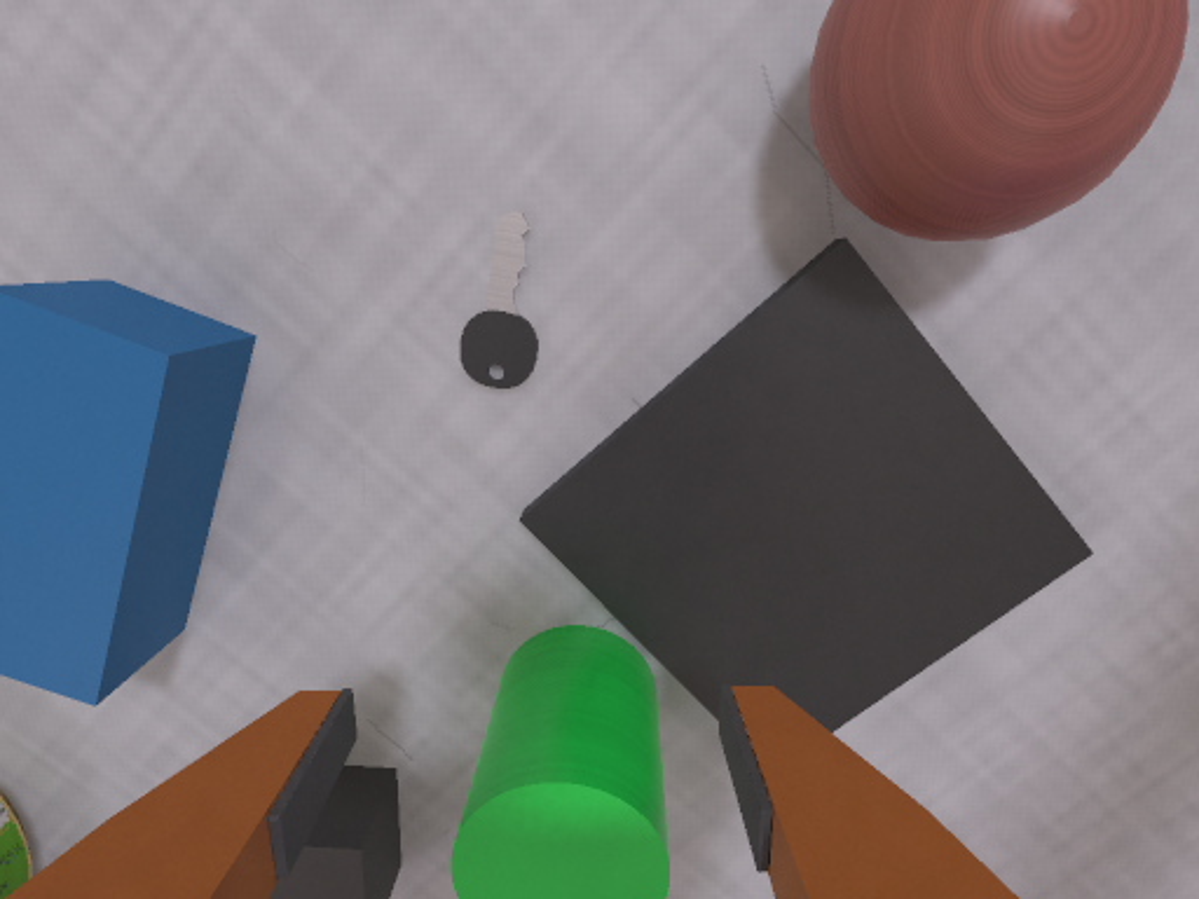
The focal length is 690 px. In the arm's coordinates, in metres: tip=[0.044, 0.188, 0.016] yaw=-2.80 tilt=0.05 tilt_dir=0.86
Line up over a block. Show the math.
Block: at (350, 841)
Spot straight below the gripper: (562, 576)
Error right in the image ≈ -0.052 m
Error up in the image ≈ -0.061 m
Image right, in the arm's axes = (cos(yaw), sin(yaw)) = (cos(-2.80), sin(-2.80)) = (-0.942, -0.335)
Image up, in the arm's axes = (-sin(yaw), cos(yaw)) = (0.335, -0.942)
Move = error right * image right + error up * image up = -0.052 * (-0.942, -0.335) + (-0.061) * (0.335, -0.942) = (0.029, 0.075) m
Goal = tip + move = (0.044, 0.188) + (0.029, 0.075) = (0.073, 0.263) m
Distance to move = sqrt(0.029^2 + 0.075^2) = 0.080 m
Lined up before the move (within 0.02 m)? 0.080 >= 0.02, so no
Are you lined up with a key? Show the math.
Key: at (502, 317)
Spot straight below the gripper: (562, 576)
Error right in the image ≈ -0.012 m
Error up in the image ≈ 0.068 m
Image right, in the arm's axes = (cos(yaw), sin(yaw)) = (cos(-2.80), sin(-2.80)) = (-0.942, -0.335)
Image up, in the arm's axes = (-sin(yaw), cos(yaw)) = (0.335, -0.942)
Move = error right * image right + error up * image up = -0.012 * (-0.942, -0.335) + 0.068 * (0.335, -0.942) = (0.034, -0.060) m
Goal = tip + move = (0.044, 0.188) + (0.034, -0.060) = (0.078, 0.128) m
Distance to move = sqrt(0.034^2 + (-0.060)^2) = 0.069 m
Lined up (within 0.02 m)? 0.069 >= 0.02, so no
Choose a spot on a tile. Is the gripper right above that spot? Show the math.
Tile: at (809, 506)
Spot straight below the gripper: (562, 576)
Error right in the image ≈ 0.061 m
Error up in the image ≈ 0.023 m
Image right, in the arm's axes = (cos(yaw), sin(yaw)) = (cos(-2.80), sin(-2.80)) = (-0.942, -0.335)
Image up, in the arm's axes = (-sin(yaw), cos(yaw)) = (0.335, -0.942)
Move = error right * image right + error up * image up = 0.061 * (-0.942, -0.335) + 0.023 * (0.335, -0.942) = (-0.050, -0.042) m
Goal = tip + move = (0.044, 0.188) + (-0.050, -0.042) = (-0.006, 0.146) m
Distance to move = sqrt((-0.050)^2 + (-0.042)^2) = 0.065 m
Lined up (within 0.02 m)? 0.065 >= 0.02, so no
